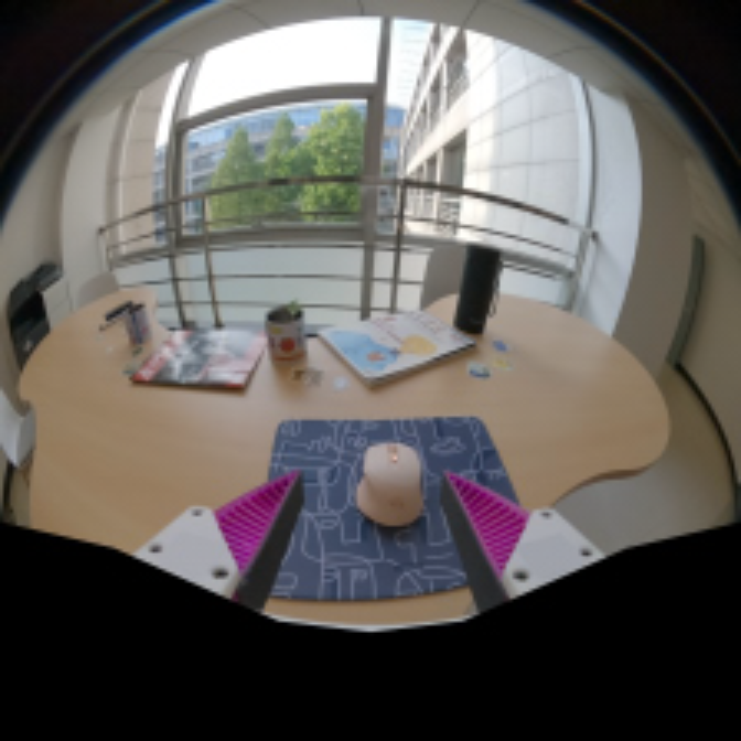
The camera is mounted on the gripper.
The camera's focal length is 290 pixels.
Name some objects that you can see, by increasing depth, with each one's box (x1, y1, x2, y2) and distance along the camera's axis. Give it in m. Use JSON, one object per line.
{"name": "dark blue mouse pad", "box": [268, 417, 516, 602], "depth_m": 0.250}
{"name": "beige computer mouse", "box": [357, 443, 423, 526], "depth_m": 0.275}
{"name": "small potted plant", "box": [265, 301, 304, 361], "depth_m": 0.475}
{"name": "red and grey magazine", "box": [132, 331, 268, 387], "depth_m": 0.503}
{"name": "pen holder", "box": [122, 304, 152, 347], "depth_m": 0.523}
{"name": "small sticker", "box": [466, 361, 490, 377], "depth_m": 0.544}
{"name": "black cylindrical bottle", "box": [453, 245, 503, 334], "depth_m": 0.588}
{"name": "white chair", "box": [420, 245, 466, 308], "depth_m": 1.299}

